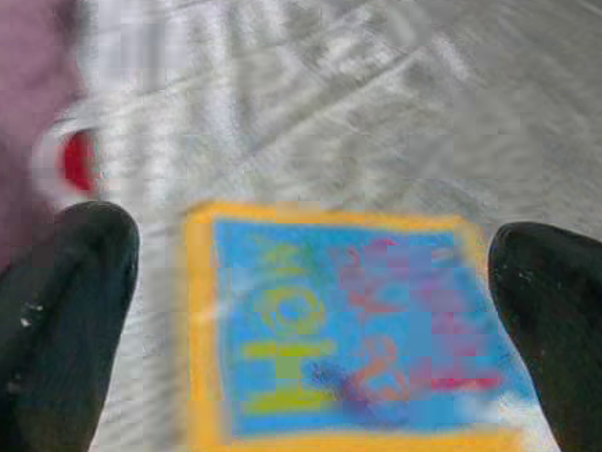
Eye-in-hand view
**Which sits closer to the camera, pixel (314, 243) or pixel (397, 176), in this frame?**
Pixel (314, 243).

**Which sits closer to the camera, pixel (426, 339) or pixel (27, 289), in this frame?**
Pixel (27, 289).

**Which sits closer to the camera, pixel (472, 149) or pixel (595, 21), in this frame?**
Pixel (472, 149).

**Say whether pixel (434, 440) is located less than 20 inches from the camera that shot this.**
Yes.

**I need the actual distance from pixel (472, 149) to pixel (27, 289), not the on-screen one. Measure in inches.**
17.6 inches.

